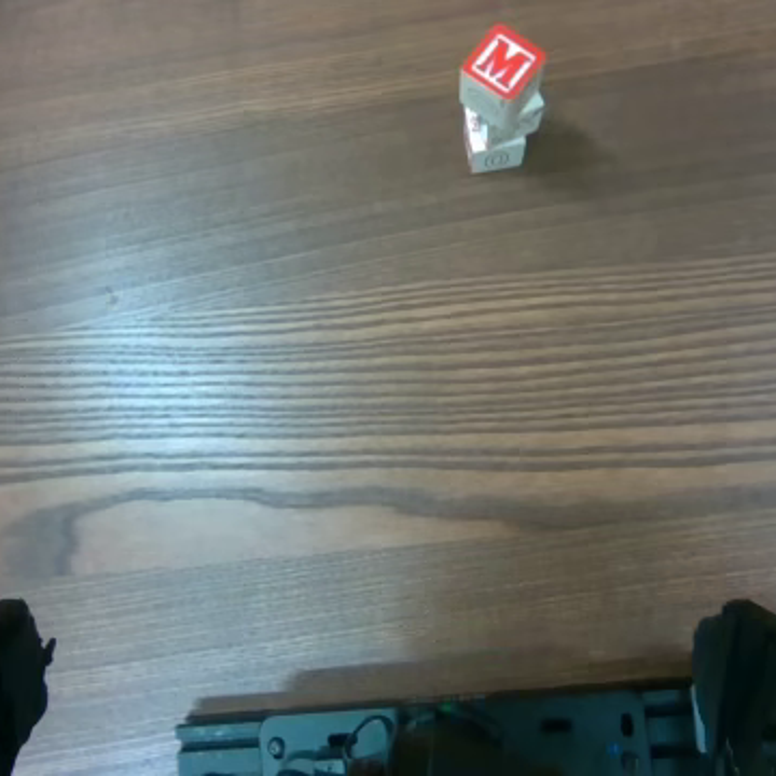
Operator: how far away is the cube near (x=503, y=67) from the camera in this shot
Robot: Depth: 33.1 cm.
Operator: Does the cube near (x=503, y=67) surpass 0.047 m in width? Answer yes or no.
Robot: No
